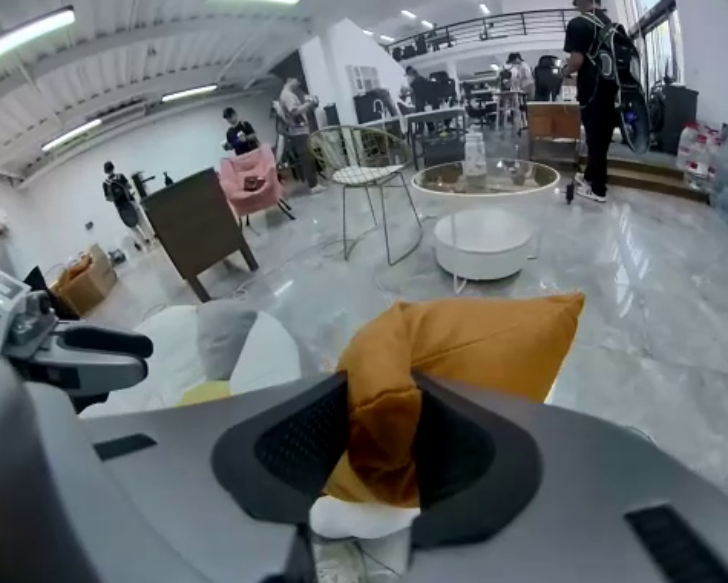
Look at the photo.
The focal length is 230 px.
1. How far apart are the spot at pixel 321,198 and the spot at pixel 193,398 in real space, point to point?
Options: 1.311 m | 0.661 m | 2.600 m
2.600 m
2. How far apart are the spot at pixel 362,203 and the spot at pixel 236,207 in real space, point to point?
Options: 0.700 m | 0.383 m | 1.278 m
1.278 m
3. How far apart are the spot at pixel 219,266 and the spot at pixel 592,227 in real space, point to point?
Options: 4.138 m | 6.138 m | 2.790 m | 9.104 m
2.790 m
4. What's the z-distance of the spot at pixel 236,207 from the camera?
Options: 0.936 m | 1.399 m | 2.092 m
2.092 m
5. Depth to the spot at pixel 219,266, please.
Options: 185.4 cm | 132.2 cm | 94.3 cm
185.4 cm
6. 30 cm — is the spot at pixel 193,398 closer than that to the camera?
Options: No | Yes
No
